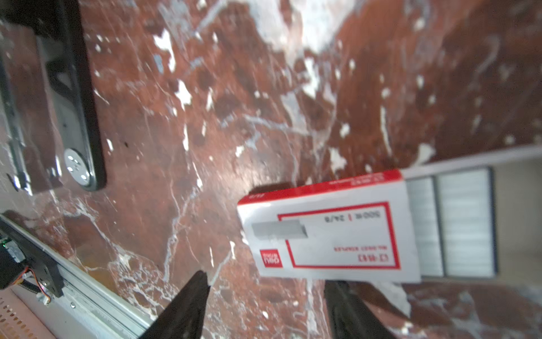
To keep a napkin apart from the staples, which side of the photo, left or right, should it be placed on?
Left

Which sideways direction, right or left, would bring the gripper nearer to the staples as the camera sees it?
Right

